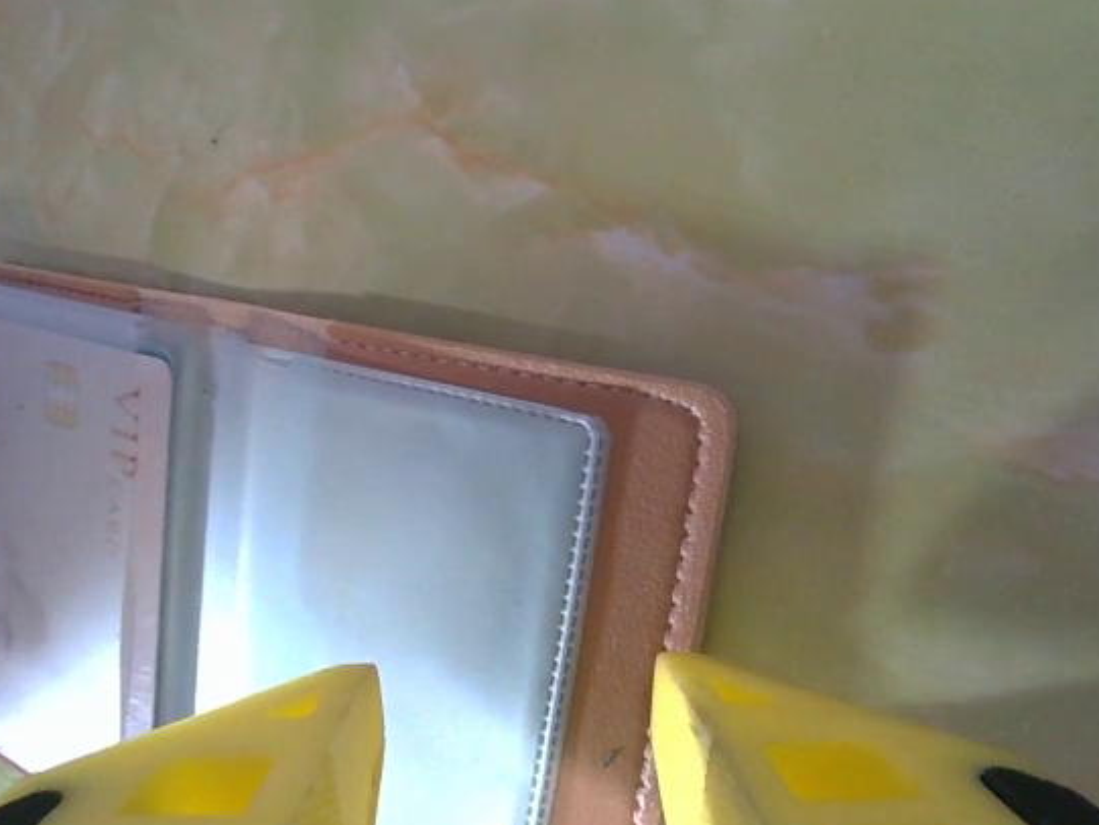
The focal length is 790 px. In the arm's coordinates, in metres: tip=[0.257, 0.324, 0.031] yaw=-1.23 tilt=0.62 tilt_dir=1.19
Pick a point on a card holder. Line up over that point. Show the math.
Card holder: pixel (649, 506)
Spot straight below the gripper: (564, 655)
Error right in the image: about 0.010 m
Error up in the image: about 0.020 m
Image right, in the arm's axes = (cos(yaw), sin(yaw)) = (cos(-1.23), sin(-1.23)) = (0.334, -0.942)
Image up, in the arm's axes = (-sin(yaw), cos(yaw)) = (0.942, 0.334)
Move = error right * image right + error up * image up = 0.010 * (0.334, -0.942) + 0.020 * (0.942, 0.334) = (0.022, -0.003) m
Goal = tip + move = (0.257, 0.324) + (0.022, -0.003) = (0.279, 0.321) m
Distance to move = sqrt(0.022^2 + (-0.003)^2) = 0.022 m
Lined up before moving (within 0.02 m)? 0.022 >= 0.02, so no
